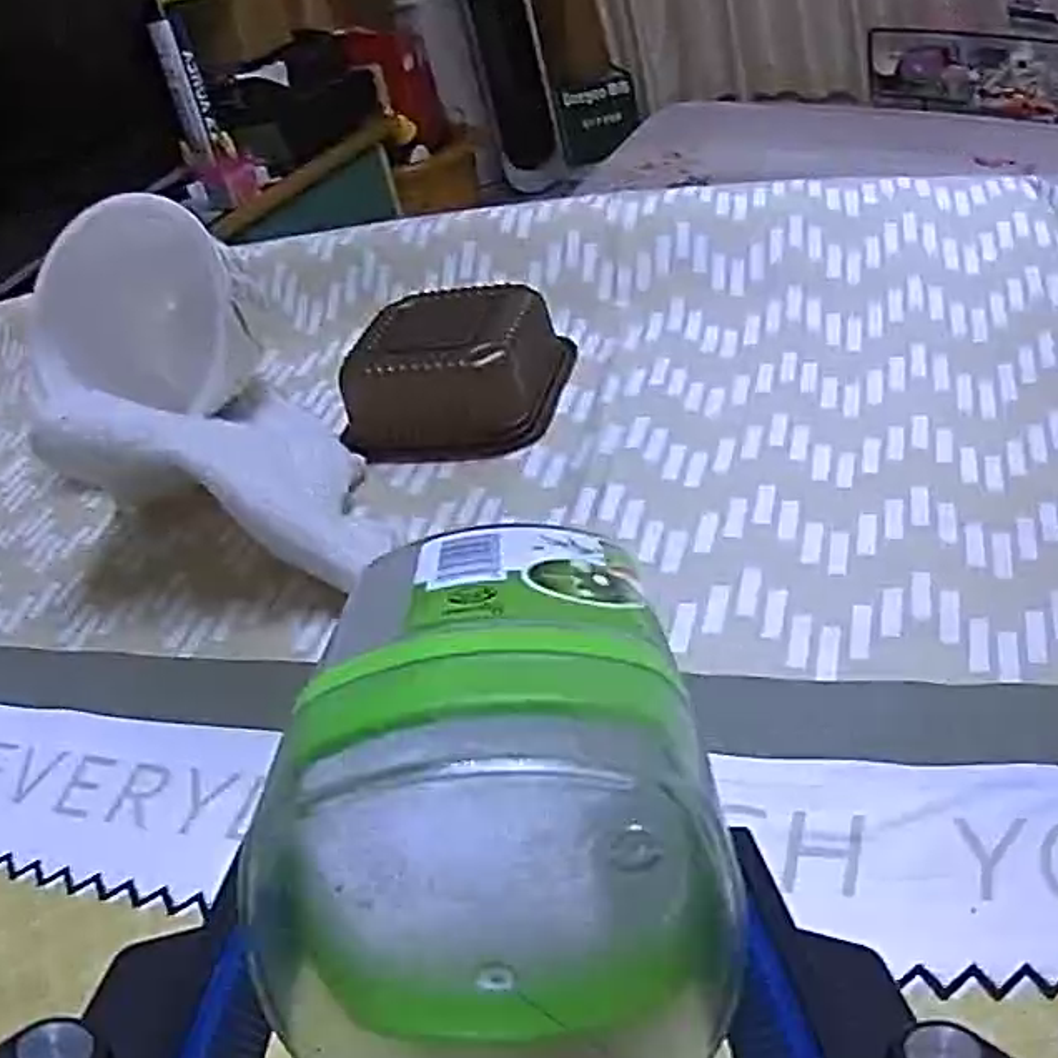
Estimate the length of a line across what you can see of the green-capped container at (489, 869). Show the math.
Actual size ≈ 4.6 cm
Edge pixels: (244, 894), (710, 778)
Apparent size = √((710 - 244)² + (894 - 778)²) = 480 px
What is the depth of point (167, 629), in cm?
28.2
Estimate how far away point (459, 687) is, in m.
0.101
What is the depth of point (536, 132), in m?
2.289
